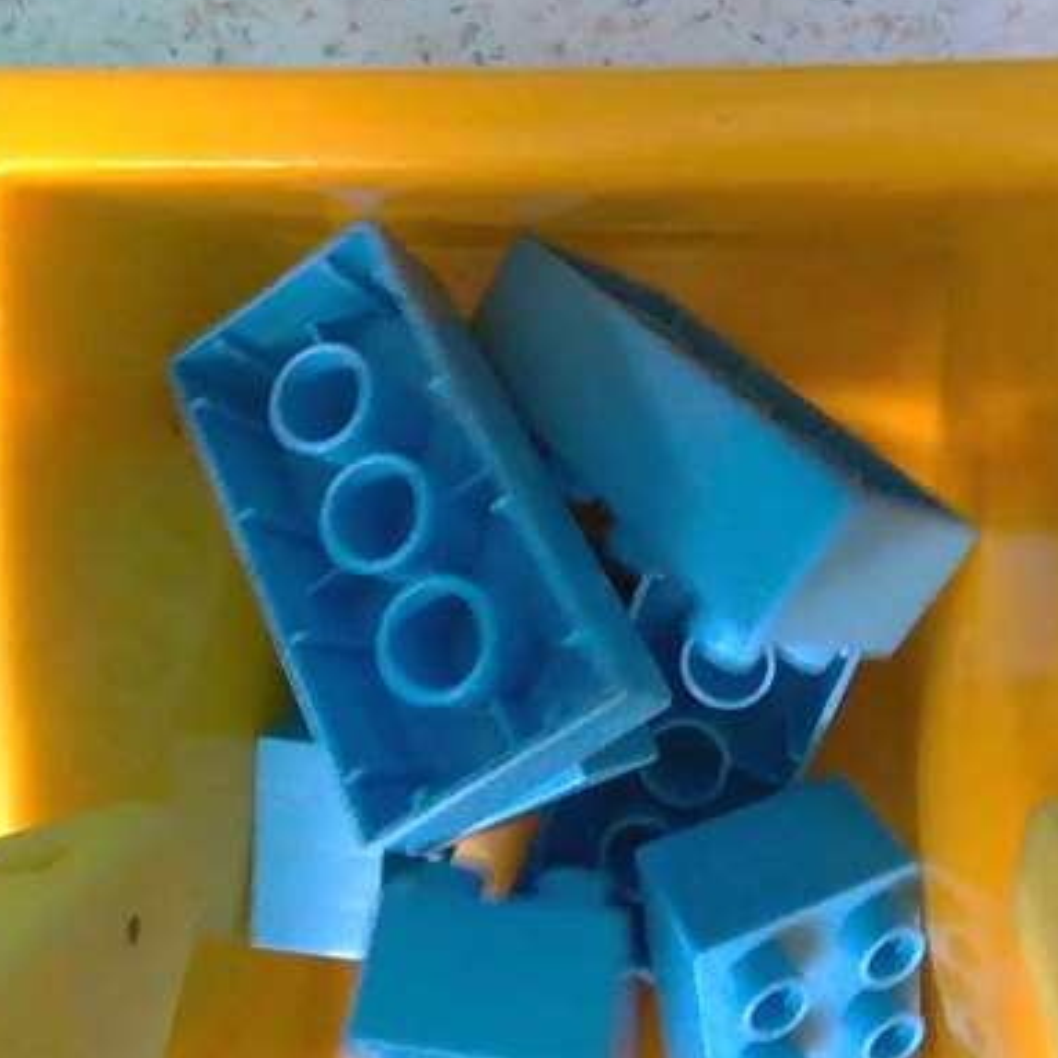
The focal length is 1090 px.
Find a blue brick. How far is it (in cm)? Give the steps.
Position in the image: (783, 910)
Opposite edges: (653, 970), (921, 933)
Span in pixels = sqrt((921 - 653)^2 + (970 - 933)^2) = 271 px
Physical span ≈ 3.5 cm
Depth = focal length * physical span / span in pixels = 1090 * 3.5 / 271 = 14.1 cm
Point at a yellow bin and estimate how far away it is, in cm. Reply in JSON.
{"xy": [959, 296], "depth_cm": 15.1}
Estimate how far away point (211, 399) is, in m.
0.125
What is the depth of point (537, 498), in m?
0.120
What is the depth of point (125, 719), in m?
0.127
